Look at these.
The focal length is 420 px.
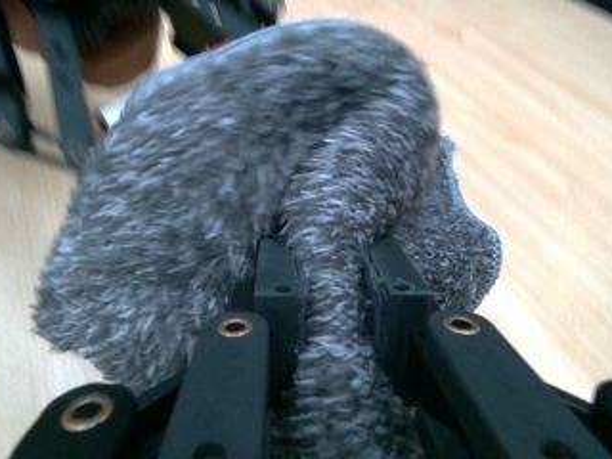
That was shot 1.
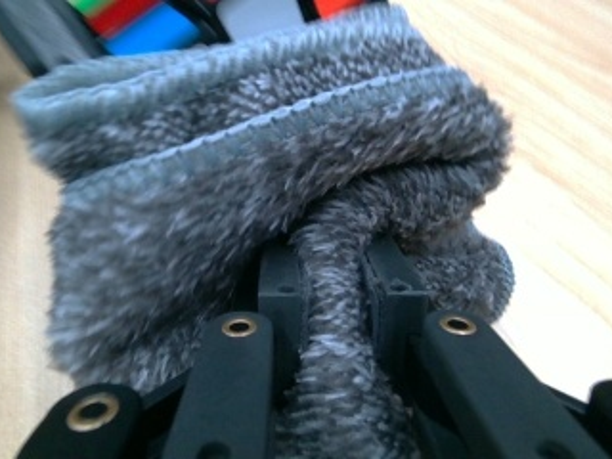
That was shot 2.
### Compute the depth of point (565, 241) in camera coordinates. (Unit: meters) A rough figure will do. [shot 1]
Roughly 0.24 meters from the viewpoint.

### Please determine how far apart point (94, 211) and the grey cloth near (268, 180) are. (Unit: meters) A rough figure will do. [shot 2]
0.03 meters

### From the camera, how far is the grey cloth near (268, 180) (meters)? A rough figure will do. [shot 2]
Its depth is about 0.08 meters.

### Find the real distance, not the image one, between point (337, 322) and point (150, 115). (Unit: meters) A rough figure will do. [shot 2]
Around 0.05 meters.

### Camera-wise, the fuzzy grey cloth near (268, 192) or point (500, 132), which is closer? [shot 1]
The fuzzy grey cloth near (268, 192), by the look of it.

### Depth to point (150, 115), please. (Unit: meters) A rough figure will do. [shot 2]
I'd estimate 0.07 meters.

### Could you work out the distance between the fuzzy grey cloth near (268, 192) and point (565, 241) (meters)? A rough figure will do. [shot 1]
Best guess: 0.22 meters.

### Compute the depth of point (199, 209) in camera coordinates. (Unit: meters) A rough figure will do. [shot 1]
Looks like 0.09 meters.

